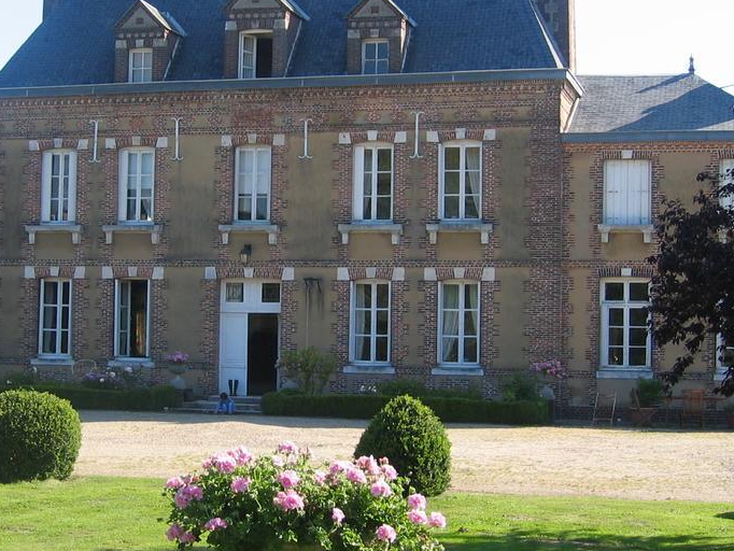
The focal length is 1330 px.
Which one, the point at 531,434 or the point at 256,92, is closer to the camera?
the point at 531,434

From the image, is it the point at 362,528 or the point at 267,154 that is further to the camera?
the point at 267,154

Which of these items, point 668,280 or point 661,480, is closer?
point 668,280

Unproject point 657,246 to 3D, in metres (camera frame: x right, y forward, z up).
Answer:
(5.95, 27.69, 0.60)

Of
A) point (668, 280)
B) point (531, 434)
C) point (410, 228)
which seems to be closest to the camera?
point (668, 280)

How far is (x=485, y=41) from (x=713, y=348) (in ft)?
26.9

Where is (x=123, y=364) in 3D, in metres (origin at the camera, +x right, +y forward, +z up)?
(-5.63, 30.47, -2.05)

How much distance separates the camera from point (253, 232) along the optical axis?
29947mm

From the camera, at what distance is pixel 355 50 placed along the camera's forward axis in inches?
1165

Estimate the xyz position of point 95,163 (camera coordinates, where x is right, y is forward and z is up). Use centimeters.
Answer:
(-638, 3078, 264)

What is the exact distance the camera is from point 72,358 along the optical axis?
3070 centimetres

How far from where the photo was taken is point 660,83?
103 ft

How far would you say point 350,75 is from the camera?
29279mm

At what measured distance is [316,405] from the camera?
27714 mm

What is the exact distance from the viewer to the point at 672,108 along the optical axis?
2959cm

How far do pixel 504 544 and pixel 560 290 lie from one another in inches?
642

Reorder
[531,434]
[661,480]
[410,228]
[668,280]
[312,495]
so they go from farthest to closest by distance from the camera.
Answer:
1. [410,228]
2. [531,434]
3. [661,480]
4. [668,280]
5. [312,495]

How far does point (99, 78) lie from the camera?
31.2m

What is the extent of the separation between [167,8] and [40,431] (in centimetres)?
1816

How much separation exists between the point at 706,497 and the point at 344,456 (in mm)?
5170

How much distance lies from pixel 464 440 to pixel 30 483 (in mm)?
8942

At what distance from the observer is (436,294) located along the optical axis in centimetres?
2929

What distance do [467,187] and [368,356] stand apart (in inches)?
170
